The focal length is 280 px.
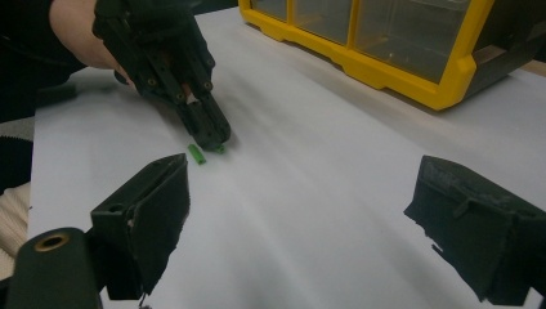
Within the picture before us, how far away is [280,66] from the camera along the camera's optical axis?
36.2 cm

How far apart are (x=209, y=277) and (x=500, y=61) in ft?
0.992

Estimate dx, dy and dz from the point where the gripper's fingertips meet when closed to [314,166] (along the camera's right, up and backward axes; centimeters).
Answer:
(2.5, -0.4, -10.9)

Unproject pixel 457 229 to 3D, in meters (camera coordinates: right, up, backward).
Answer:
(0.050, -0.021, -0.075)

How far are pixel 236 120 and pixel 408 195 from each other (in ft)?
0.546

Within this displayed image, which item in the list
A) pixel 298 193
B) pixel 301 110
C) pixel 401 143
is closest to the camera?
pixel 298 193

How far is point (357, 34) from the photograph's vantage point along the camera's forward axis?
12.35 inches

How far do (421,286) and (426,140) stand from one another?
13.2 cm

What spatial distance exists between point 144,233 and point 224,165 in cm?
16.4

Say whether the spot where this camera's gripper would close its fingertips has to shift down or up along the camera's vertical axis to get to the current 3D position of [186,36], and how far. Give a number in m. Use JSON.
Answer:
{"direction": "up", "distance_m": 0.102}

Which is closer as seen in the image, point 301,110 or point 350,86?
point 301,110

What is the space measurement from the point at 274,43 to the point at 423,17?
0.225 m

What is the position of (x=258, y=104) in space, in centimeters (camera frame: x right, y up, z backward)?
(-1.5, 5.1, -29.5)

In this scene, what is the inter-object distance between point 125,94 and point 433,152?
0.330 m

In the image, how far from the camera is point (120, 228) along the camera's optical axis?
6.1 centimetres

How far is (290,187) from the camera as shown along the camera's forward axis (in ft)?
0.680

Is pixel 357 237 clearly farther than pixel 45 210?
No

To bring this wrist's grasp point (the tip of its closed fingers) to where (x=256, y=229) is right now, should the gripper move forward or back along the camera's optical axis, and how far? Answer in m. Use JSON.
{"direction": "forward", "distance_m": 0.070}

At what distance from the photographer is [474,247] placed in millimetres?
70

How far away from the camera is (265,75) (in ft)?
1.135

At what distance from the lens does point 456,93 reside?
237mm

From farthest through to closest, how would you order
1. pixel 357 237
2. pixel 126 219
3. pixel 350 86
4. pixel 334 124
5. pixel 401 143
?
pixel 350 86 > pixel 334 124 > pixel 401 143 > pixel 357 237 > pixel 126 219

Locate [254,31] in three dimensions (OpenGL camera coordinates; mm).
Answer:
(-30, 205, -468)

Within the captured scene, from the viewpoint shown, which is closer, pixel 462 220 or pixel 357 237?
pixel 462 220

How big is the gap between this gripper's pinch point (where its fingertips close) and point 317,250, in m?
0.079

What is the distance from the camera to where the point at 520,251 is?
0.205ft

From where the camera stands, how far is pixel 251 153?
238 millimetres
